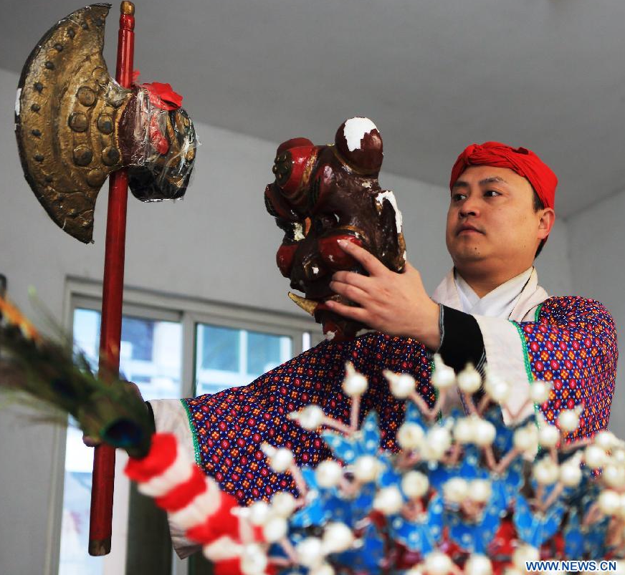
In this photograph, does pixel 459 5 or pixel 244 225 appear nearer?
pixel 459 5

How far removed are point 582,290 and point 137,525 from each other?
251 centimetres

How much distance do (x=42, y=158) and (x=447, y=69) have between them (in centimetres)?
240

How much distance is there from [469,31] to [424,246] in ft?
3.98

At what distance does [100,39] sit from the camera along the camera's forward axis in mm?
1235

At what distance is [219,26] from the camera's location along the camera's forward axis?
303cm

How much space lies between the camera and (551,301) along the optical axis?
1.36 metres

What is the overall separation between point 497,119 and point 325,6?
41.1 inches

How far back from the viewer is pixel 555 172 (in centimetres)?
410

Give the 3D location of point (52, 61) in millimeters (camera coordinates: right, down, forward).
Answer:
(-340, -296, 1168)

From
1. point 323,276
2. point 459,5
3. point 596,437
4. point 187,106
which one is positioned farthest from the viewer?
point 187,106

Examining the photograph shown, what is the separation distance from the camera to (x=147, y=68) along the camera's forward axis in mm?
3288

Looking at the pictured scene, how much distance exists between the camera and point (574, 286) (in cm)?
446

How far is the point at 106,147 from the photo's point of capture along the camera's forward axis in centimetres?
120

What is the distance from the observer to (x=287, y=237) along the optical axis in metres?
1.12

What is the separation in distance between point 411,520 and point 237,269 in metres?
2.94

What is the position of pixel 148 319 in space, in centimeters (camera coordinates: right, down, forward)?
(-62, 12, 334)

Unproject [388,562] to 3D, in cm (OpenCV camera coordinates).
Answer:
(6, 20, 65)

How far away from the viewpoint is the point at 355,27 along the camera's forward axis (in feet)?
10.00

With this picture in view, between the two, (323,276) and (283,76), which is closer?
(323,276)

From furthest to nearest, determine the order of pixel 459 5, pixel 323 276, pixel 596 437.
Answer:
pixel 459 5 > pixel 323 276 > pixel 596 437

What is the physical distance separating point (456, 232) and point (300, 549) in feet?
3.04
